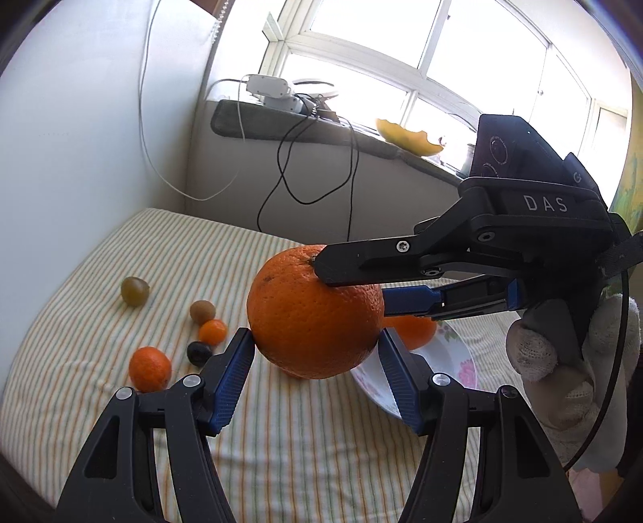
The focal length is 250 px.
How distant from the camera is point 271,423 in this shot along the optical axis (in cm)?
17.0

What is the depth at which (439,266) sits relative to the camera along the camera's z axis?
0.082 metres

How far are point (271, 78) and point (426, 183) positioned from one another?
437 mm

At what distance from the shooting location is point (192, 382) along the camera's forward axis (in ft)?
0.226

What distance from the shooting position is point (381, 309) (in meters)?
0.111

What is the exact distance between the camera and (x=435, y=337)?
286 millimetres

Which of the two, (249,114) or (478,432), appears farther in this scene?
(249,114)

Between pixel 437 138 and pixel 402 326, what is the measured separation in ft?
4.296

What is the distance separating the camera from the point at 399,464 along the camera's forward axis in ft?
0.517

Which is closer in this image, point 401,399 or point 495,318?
point 401,399

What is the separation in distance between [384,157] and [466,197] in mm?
496

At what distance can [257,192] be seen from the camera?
0.527 metres

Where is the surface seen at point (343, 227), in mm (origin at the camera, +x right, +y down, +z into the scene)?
(65, -97, 597)

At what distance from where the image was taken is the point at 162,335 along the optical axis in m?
0.198

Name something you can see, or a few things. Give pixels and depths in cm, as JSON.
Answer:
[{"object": "dark grape-like fruit", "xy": [198, 353], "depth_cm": 18.5}, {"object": "windowsill", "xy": [306, 125], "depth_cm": 45.3}, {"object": "brown kiwi-like fruit", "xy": [202, 311], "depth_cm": 22.0}, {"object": "striped cloth", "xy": [280, 441], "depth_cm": 15.8}]

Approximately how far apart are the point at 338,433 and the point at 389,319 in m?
0.124

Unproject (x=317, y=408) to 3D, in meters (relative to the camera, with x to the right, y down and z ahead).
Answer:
(0.001, 0.123, 0.192)

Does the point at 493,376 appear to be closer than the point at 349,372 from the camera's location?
No
